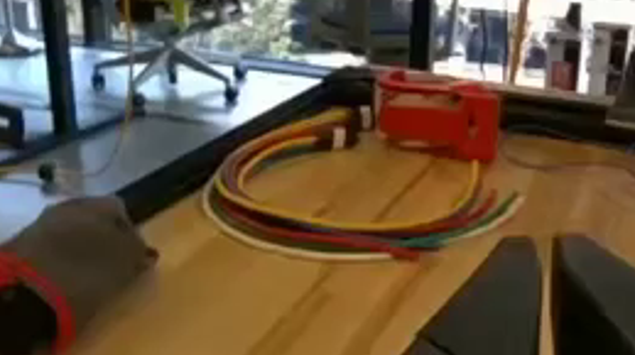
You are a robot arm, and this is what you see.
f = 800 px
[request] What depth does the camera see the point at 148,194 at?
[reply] around 604 mm
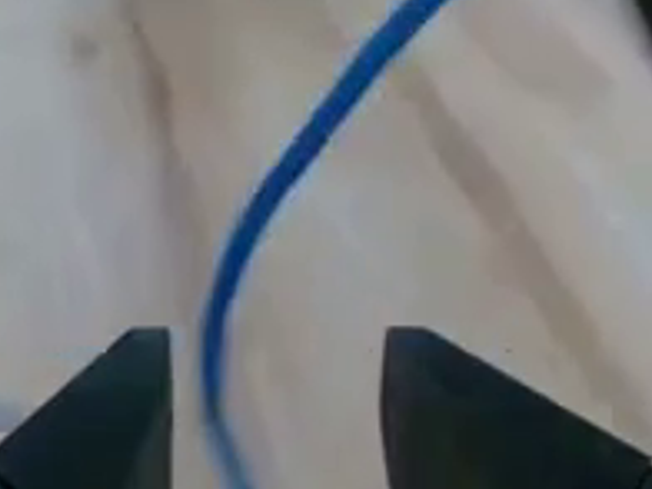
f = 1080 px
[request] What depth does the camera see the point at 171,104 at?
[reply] around 401 mm
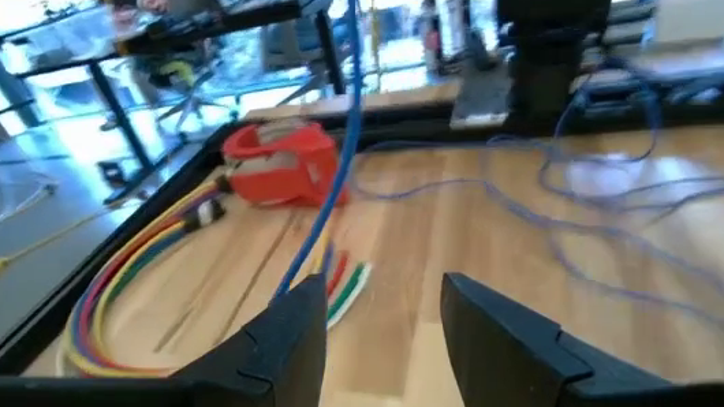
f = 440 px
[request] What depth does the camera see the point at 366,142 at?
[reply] around 491 mm
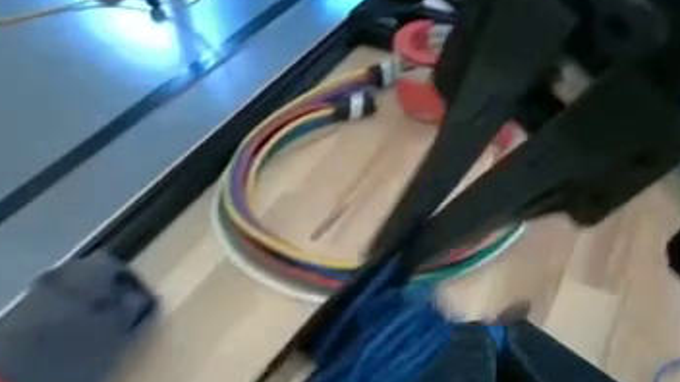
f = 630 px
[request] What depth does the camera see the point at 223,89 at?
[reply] around 2346 mm
